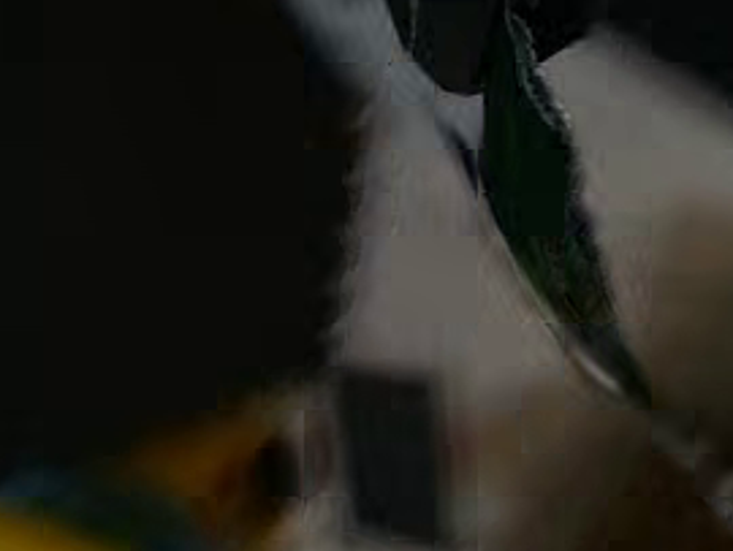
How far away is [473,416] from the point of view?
0.994 metres

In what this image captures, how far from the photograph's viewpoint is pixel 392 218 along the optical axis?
93.2 centimetres

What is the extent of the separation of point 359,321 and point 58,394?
27.6 cm

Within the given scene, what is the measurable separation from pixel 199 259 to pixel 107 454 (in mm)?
197

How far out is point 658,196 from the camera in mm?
822

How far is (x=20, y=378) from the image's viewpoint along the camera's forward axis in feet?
2.855

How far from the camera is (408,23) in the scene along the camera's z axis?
91 mm

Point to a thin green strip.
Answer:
(533, 196)

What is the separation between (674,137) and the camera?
0.797 m

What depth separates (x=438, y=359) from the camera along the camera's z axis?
3.217 ft

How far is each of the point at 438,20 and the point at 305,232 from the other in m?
0.836

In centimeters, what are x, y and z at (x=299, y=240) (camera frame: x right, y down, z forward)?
(-5.5, -3.1, 92.4)

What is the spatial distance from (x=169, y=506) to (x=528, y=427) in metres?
0.319

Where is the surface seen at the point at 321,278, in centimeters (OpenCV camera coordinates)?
(-3.9, 0.2, 96.4)

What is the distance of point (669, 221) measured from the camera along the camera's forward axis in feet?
2.715
